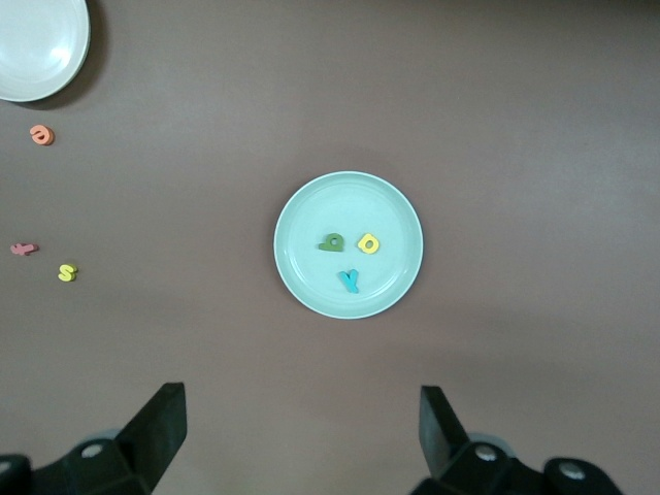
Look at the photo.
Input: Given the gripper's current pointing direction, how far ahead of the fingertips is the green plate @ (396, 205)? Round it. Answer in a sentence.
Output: Depth-wise, along the approach, the green plate @ (396, 205) lies in front of the fingers by 38 centimetres.
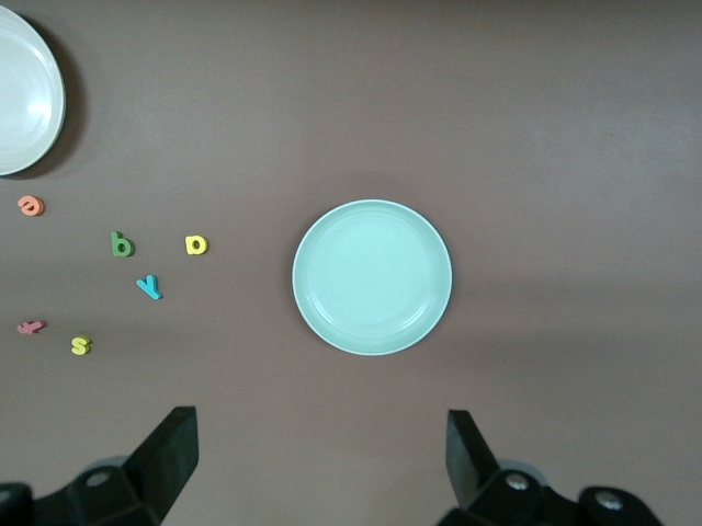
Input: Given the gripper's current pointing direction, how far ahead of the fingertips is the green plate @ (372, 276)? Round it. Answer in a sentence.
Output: Depth-wise, along the approach, the green plate @ (372, 276) lies in front of the fingers by 39 centimetres.
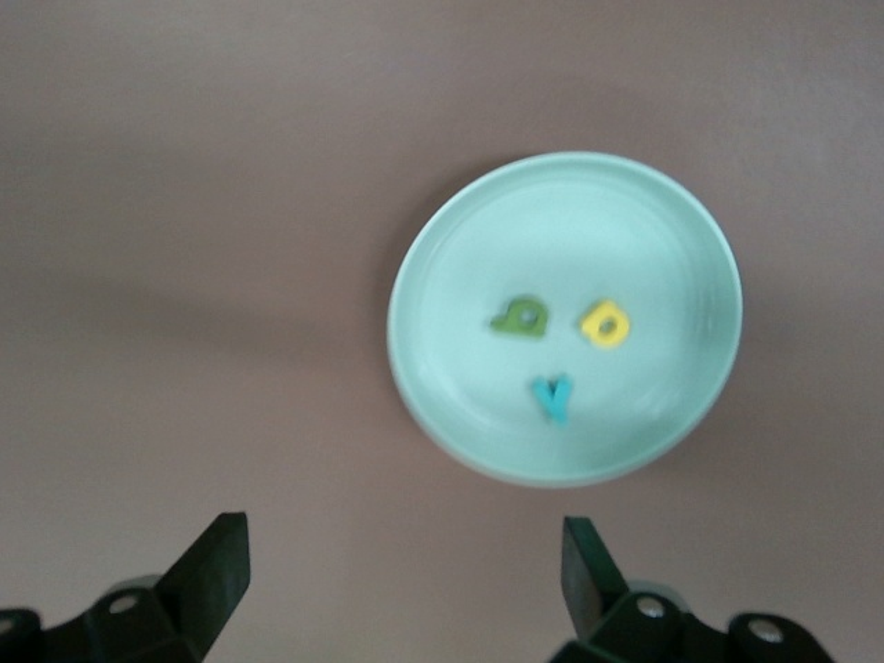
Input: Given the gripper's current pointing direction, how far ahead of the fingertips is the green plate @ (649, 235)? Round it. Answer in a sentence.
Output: Depth-wise, along the approach, the green plate @ (649, 235) lies in front of the fingers by 15 centimetres.
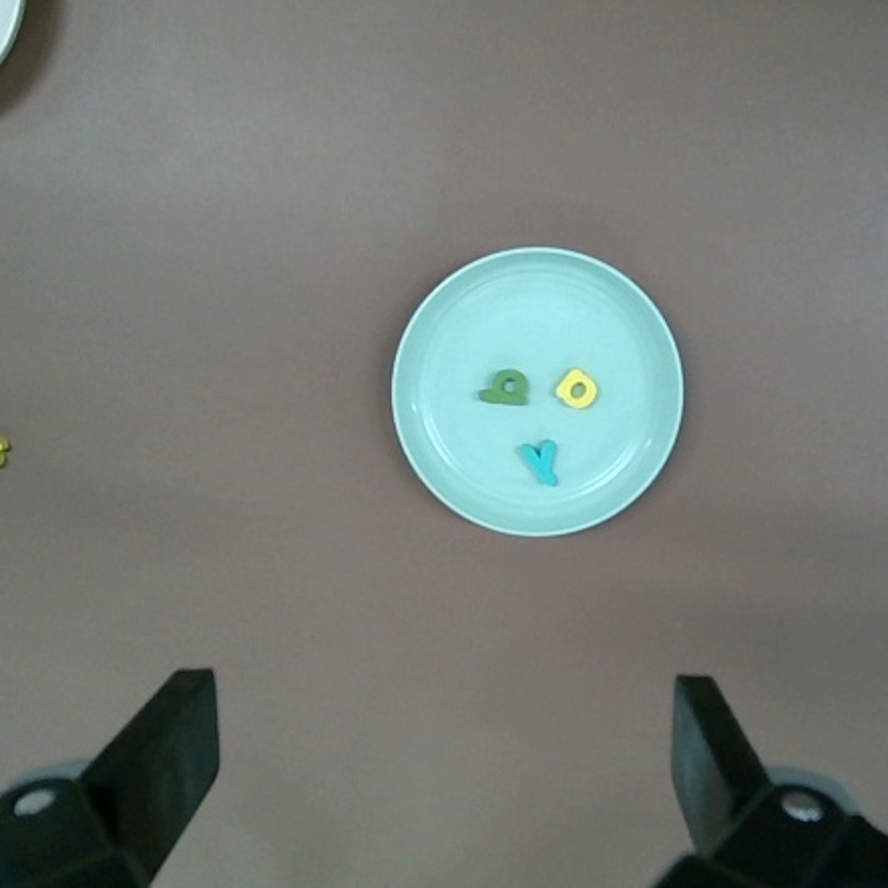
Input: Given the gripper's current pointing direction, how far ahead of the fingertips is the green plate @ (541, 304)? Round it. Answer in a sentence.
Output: Depth-wise, along the approach, the green plate @ (541, 304) lies in front of the fingers by 39 centimetres.
